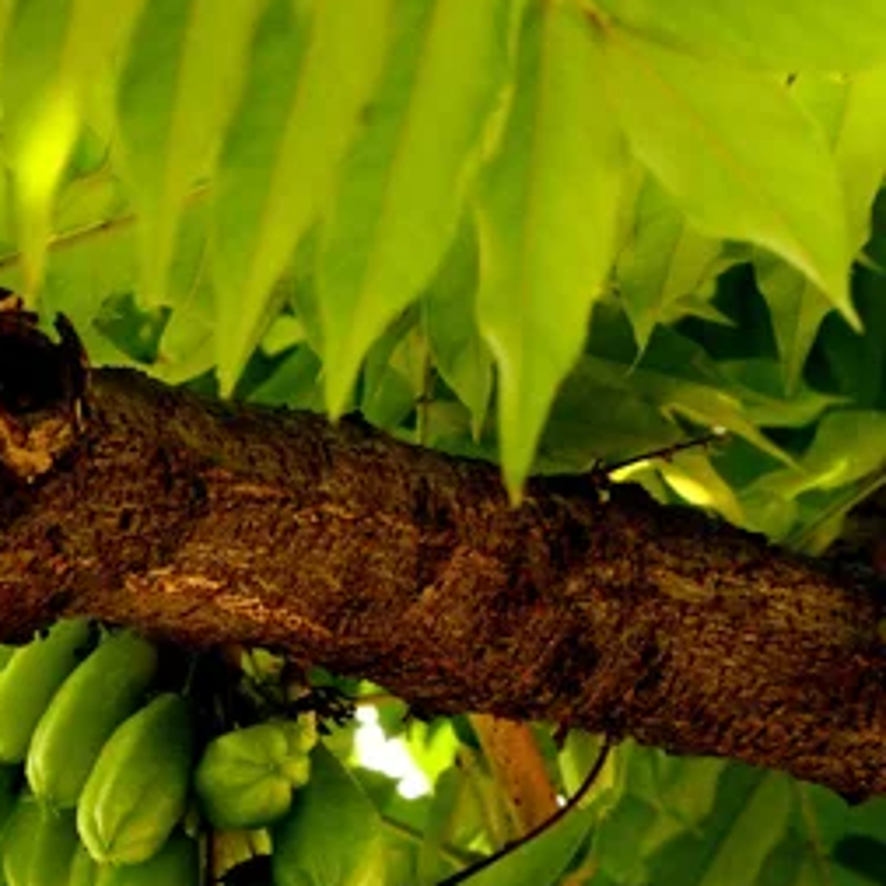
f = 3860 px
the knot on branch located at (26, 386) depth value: 30in
